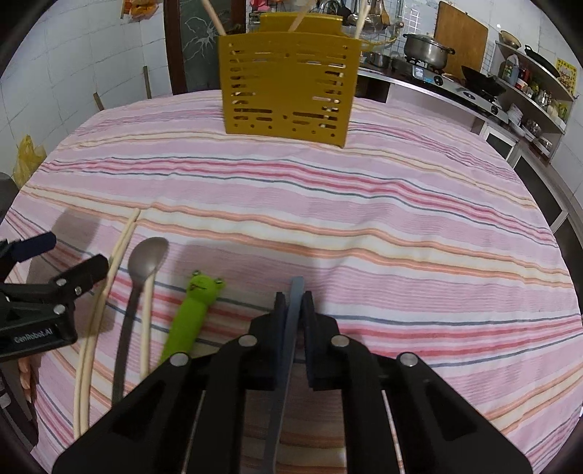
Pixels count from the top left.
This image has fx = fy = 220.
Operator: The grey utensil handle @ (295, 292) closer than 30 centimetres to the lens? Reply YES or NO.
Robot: YES
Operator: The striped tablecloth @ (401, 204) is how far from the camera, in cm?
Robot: 17.9 centimetres
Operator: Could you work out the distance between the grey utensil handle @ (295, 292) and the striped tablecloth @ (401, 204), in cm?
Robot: 12.3 centimetres
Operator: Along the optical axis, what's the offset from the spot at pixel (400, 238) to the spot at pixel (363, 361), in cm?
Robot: -9.3 centimetres
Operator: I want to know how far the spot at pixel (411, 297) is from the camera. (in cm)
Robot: 12.8 centimetres
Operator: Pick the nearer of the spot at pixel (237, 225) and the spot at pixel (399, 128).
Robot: The spot at pixel (237, 225)
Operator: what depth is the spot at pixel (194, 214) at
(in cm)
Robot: 16.5 centimetres
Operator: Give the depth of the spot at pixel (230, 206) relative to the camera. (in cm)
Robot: 17.0 centimetres
